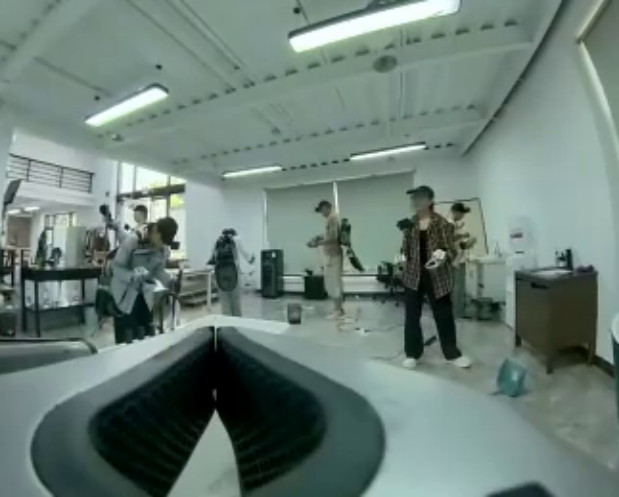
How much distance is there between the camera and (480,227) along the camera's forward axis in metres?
4.983

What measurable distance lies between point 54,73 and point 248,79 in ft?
6.833

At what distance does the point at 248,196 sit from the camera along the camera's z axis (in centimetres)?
505.2

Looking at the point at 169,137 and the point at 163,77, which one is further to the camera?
the point at 169,137

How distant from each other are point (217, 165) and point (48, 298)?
3.363m

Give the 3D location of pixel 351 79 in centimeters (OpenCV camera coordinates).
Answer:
(49.1, -159.1, 259.3)

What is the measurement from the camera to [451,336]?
2.810 meters

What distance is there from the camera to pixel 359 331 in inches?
160.07

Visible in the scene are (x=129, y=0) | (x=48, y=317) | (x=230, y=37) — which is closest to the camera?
(x=129, y=0)

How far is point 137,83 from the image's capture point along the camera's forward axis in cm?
233.3

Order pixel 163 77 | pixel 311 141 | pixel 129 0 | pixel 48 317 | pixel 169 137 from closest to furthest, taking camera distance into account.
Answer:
pixel 129 0 < pixel 163 77 < pixel 48 317 < pixel 169 137 < pixel 311 141

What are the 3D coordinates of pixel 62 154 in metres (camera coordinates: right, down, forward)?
(-4.182, -1.489, 3.574)

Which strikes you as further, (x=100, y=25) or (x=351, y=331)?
(x=351, y=331)

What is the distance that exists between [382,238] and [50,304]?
17.371ft

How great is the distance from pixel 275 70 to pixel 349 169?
276.9 centimetres

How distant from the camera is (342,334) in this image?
391.4cm

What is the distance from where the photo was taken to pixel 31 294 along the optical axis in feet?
8.709

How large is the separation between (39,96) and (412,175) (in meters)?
5.831

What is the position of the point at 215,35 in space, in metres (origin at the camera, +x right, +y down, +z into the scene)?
(-0.676, -1.741, 1.881)

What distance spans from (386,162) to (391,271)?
6.443 ft

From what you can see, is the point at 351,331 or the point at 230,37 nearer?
the point at 230,37

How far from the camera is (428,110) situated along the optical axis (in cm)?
396.6

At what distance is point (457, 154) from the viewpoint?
201.49 inches
